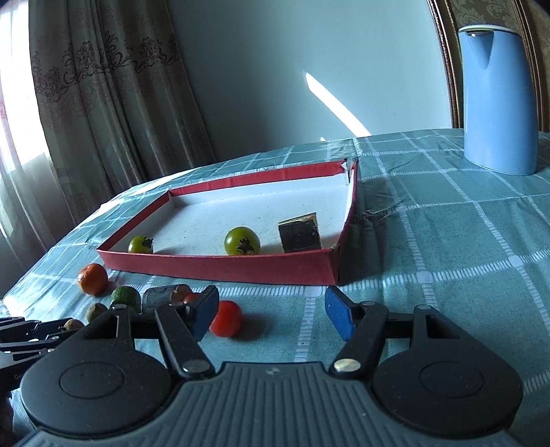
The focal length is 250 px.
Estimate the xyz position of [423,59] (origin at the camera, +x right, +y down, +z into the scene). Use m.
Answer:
(0.562, -0.630, 0.674)

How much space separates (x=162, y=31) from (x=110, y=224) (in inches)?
48.26

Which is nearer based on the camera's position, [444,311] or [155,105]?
[444,311]

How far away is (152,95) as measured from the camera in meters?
1.072

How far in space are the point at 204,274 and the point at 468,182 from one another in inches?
13.41

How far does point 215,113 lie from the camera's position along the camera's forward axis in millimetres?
1259

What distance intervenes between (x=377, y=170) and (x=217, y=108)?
3.674ft

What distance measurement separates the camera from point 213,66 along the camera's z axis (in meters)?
1.104

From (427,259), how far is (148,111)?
1.270 m

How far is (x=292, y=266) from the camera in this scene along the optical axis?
0.617ft

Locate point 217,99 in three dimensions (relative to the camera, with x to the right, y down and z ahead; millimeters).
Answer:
(-281, -676, 1200)

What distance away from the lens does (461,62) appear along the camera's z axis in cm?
54.2

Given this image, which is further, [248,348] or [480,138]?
[480,138]

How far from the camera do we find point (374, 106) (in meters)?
0.889

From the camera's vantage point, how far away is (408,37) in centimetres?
65.3

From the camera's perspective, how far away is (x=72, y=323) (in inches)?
7.31

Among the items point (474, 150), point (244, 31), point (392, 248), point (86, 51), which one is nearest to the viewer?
point (392, 248)

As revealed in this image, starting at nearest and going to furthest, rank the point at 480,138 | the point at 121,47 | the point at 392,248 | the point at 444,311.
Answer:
the point at 444,311
the point at 392,248
the point at 480,138
the point at 121,47

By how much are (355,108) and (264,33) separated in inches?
21.07

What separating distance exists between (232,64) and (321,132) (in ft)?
1.833

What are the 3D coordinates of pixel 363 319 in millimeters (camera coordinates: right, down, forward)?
(31, 31, 79)

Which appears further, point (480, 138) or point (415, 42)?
point (415, 42)

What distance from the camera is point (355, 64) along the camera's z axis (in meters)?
0.824
